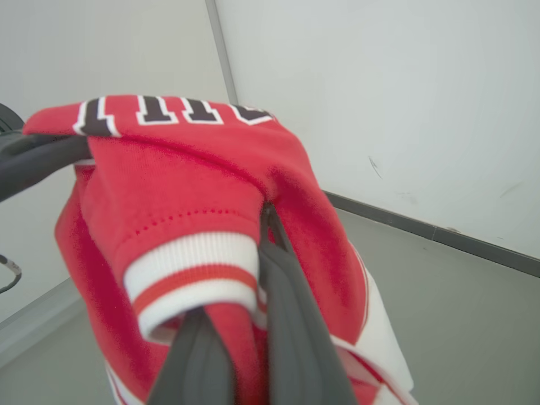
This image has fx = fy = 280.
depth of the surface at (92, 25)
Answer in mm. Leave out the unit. 505
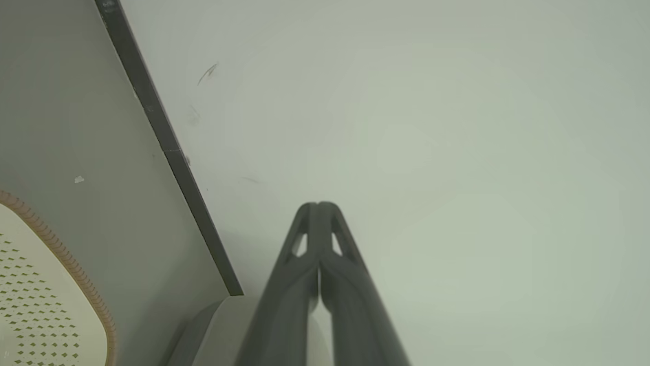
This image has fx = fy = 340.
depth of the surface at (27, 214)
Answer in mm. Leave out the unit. 311
